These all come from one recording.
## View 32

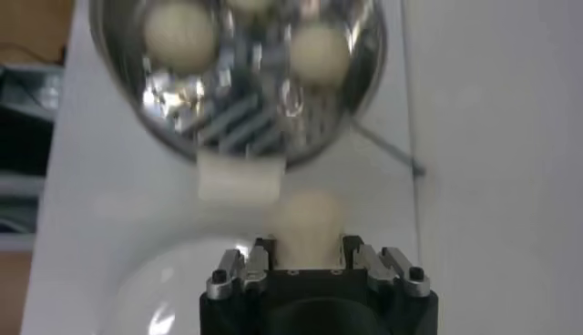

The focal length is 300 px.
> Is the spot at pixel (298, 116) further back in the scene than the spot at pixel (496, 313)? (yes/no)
no
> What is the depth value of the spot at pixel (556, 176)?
Somewhere near 23.5 in.
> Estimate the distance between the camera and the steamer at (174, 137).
The camera is 12.9 in from the steamer at (174, 137).
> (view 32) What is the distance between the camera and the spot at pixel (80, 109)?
Its depth is about 18.3 in.
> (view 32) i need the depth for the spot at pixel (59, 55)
46.9 in.
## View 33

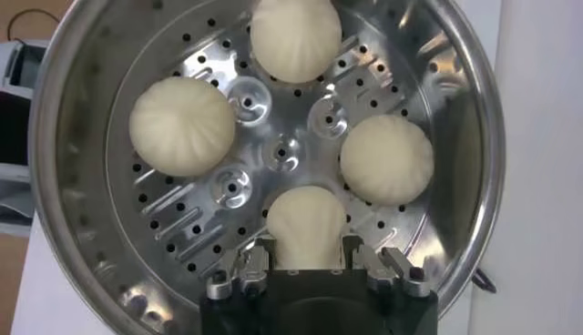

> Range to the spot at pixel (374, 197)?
That's 9.2 in.
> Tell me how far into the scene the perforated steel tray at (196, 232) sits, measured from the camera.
I'd say 9.8 in.
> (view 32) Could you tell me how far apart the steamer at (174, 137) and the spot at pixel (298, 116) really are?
Looks like 5.8 in.
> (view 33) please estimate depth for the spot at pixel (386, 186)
I'd estimate 8.9 in.
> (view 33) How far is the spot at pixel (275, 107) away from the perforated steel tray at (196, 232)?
Roughly 4.8 in in a straight line.
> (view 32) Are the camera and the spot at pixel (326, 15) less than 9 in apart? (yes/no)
no
